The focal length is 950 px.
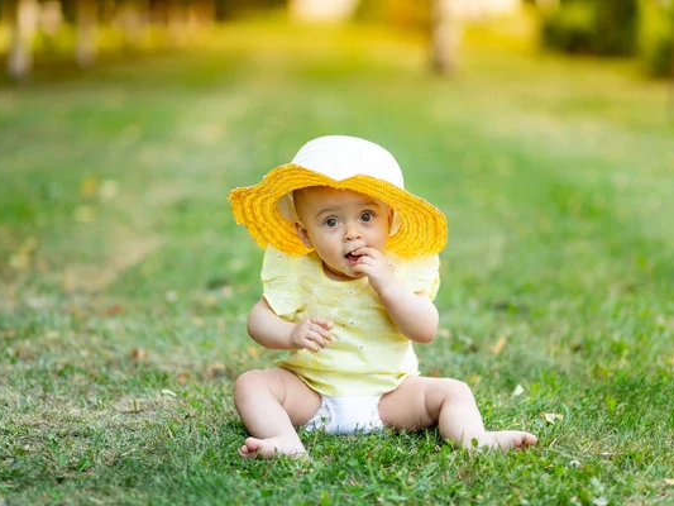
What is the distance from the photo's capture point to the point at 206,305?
5.48 m

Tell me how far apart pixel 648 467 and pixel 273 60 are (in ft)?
87.4

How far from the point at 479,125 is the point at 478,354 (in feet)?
33.7

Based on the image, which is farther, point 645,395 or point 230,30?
point 230,30

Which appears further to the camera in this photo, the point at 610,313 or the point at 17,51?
the point at 17,51

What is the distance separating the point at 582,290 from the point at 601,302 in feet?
1.08

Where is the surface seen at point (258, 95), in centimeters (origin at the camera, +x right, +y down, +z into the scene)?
(-159, -318, 1913)

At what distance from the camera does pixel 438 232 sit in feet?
10.7

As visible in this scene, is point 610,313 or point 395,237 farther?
point 610,313

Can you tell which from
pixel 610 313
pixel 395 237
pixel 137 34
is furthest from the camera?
pixel 137 34

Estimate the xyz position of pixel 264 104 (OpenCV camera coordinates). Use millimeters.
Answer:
(-1327, -2735, 17416)

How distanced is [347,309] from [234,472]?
27.0 inches

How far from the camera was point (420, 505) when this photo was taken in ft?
9.00

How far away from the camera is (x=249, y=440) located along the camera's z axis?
2.99 metres

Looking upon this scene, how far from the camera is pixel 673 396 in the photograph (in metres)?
3.76

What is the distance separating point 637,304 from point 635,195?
3.38m

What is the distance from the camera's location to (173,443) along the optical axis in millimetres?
3179

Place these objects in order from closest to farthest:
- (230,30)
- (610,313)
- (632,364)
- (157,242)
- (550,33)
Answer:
(632,364), (610,313), (157,242), (550,33), (230,30)

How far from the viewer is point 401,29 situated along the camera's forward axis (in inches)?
1645

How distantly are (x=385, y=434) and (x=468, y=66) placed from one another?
76.7 feet

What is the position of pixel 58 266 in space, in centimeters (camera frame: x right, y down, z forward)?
(-190, 9, 645)

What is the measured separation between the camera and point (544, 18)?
29171mm

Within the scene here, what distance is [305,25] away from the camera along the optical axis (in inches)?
1848
